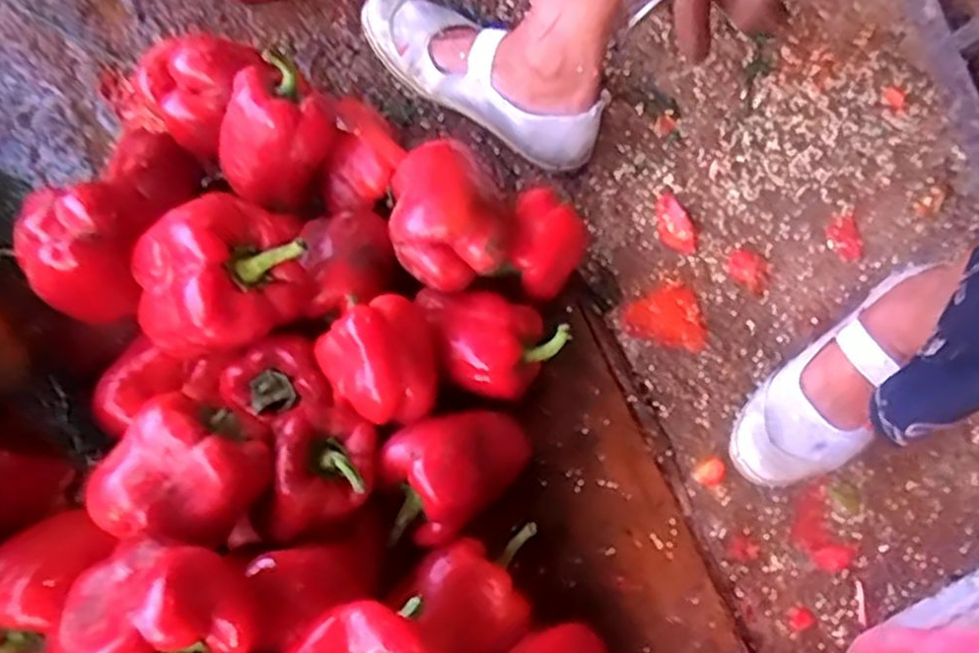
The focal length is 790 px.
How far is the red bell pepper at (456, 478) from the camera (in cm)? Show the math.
Endpoints: (380, 455), (531, 455)
Real span ≈ 10.8 cm
Span in pixels = 531 - 380 = 151 px
Distance from the camera = focal length · real span / span in pixels = 790 · 10.8 / 151 = 56.5 cm
